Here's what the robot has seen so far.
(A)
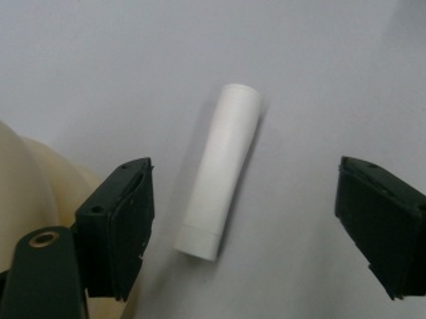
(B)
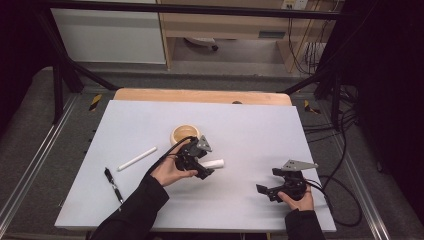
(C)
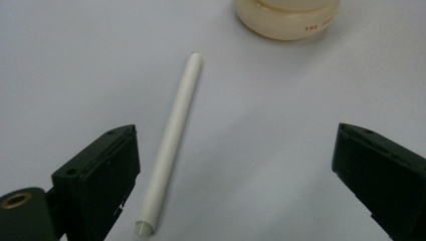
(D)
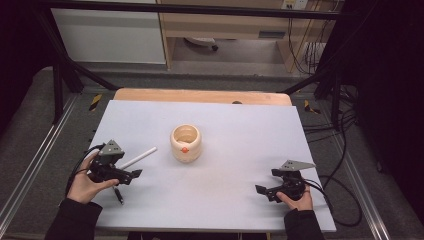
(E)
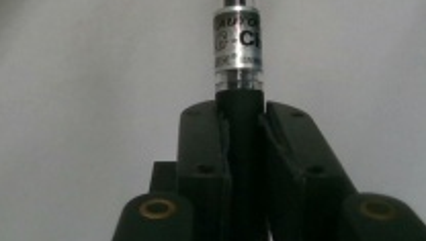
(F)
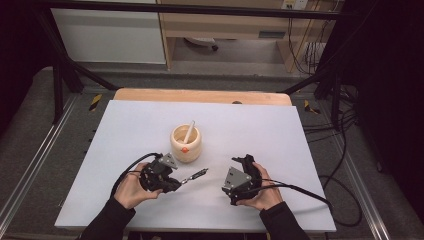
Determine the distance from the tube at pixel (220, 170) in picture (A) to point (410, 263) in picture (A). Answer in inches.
3.5 inches.
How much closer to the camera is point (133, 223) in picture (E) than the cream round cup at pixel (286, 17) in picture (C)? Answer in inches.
4.5 inches.
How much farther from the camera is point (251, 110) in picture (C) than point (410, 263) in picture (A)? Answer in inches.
4.5 inches.
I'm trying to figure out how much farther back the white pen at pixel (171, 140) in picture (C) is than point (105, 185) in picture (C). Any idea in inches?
3.9 inches.
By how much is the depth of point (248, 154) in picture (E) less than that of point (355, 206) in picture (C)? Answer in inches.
2.1 inches.
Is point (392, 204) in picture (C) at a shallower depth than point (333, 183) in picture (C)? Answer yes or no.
Yes.
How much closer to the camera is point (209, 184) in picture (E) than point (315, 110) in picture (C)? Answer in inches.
4.1 inches.
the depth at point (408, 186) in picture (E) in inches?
6.6 inches.
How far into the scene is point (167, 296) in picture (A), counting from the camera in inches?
5.7 inches.
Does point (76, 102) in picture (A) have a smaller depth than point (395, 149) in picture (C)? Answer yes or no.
No.
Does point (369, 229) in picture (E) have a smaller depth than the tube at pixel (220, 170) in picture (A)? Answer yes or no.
Yes.
